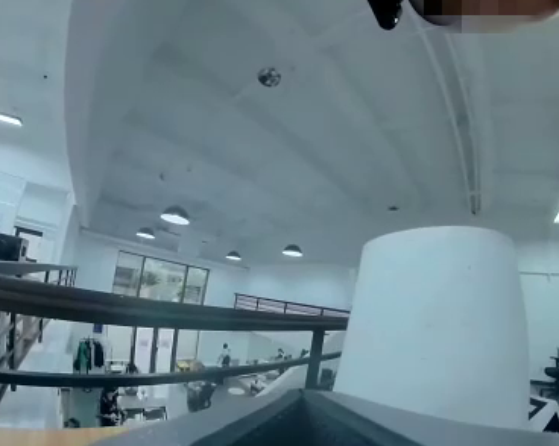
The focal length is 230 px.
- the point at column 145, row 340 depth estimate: 6.45 meters
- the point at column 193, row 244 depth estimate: 6.55 meters
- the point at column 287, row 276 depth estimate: 6.50 meters
